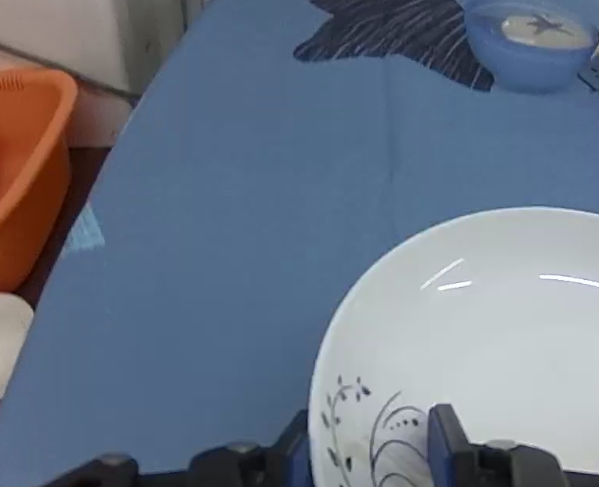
Give me the range from the camera to the surface at (x=561, y=63). No need to be exact. Say it as you would aloud. Thirty-six centimetres
Give me the range from the camera to the surface at (x=58, y=200). No need to be exact. Say it as you would aloud. Fifty-eight centimetres
Give me the range from the camera to the surface at (x=106, y=140). No need to be exact. Say it as you would aloud. Sixty-eight centimetres
Give me the range from the camera to the surface at (x=204, y=136). No need to be exact. Say it as you would aloud. Thirty-seven centimetres
Give me the range from the camera to the surface at (x=368, y=206). No need to be exact. Say it as you would aloud. Thirty-one centimetres
Give me the range from the camera to the surface at (x=19, y=133). No need to be exact. Say it as you would aloud. Sixty-three centimetres
